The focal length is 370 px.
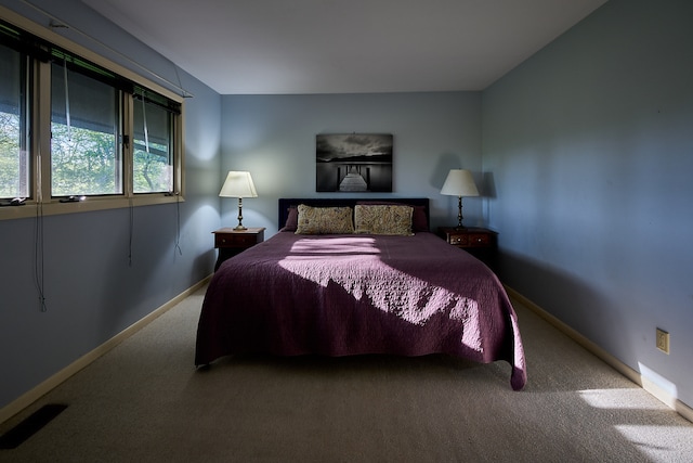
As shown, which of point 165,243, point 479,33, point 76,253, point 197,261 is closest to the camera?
point 76,253

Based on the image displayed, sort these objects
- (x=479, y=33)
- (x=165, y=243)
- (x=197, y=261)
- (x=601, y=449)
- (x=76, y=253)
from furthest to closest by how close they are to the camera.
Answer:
1. (x=197, y=261)
2. (x=165, y=243)
3. (x=479, y=33)
4. (x=76, y=253)
5. (x=601, y=449)

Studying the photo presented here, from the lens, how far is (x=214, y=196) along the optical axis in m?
4.73

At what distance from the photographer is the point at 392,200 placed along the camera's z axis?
15.5 ft

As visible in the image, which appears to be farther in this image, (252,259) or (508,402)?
(252,259)

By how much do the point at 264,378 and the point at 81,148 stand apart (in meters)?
1.96

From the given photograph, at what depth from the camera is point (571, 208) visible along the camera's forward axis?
2906 millimetres

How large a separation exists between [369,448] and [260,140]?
4.01 meters

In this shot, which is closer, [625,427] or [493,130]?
[625,427]

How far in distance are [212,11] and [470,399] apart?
2960 mm

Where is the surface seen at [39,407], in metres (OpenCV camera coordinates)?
(-1.63, 0.93, 1.99)

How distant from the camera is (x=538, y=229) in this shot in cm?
341

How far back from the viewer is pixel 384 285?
2361 mm

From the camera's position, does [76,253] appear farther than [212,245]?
No

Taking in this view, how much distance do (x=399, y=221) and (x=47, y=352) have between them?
3090 mm

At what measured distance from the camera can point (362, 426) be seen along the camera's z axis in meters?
1.83

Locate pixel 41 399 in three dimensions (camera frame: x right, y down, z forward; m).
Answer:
(-1.68, 0.93, 2.06)

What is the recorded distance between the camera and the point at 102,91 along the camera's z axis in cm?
270

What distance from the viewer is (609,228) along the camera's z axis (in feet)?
8.12

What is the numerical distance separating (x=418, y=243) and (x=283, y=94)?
2742 mm

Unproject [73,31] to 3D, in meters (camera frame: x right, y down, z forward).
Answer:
(-1.71, -1.25, 2.34)

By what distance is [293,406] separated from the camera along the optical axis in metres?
2.01

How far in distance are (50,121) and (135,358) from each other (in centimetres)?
159
